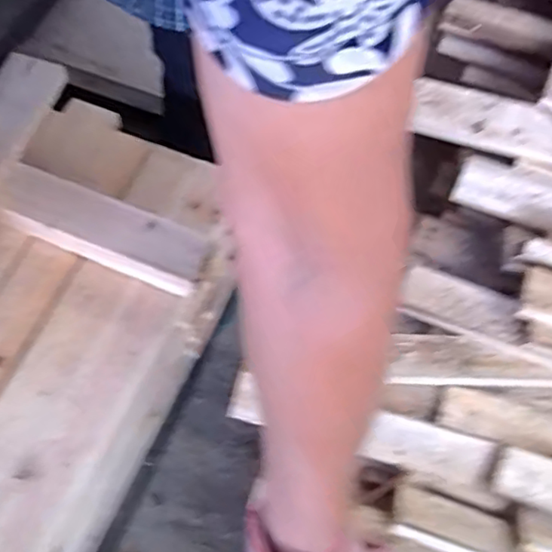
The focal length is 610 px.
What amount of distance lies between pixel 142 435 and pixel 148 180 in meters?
0.249

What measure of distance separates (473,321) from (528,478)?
13.7 centimetres

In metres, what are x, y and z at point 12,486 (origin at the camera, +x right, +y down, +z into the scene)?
(-0.170, 0.136, 0.387)

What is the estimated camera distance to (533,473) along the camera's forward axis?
1.578 ft

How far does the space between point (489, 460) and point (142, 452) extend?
1.078 ft

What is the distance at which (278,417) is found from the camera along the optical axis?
1.045 ft

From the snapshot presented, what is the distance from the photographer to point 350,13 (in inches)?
6.58

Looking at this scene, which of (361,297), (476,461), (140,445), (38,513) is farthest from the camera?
(140,445)

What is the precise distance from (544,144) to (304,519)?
378 mm

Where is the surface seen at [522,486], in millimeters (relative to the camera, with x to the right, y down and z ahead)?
(202, 173, 481)

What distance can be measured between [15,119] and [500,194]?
1.335ft

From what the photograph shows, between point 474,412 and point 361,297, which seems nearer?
point 361,297

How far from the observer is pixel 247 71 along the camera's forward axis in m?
0.185

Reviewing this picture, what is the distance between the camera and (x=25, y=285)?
1.496ft

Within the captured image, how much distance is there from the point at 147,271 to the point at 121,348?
58 millimetres

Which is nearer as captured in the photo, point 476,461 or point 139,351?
point 139,351

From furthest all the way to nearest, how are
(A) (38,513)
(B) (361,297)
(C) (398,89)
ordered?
(A) (38,513) > (B) (361,297) > (C) (398,89)

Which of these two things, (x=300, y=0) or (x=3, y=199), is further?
(x=3, y=199)

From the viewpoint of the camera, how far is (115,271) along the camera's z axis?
0.459 m

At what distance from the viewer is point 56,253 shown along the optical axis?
46.9cm

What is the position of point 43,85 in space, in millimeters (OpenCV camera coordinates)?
(-184, -150, 499)

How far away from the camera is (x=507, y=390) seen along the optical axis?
51.9 cm

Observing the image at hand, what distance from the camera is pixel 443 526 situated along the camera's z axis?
1.518 feet
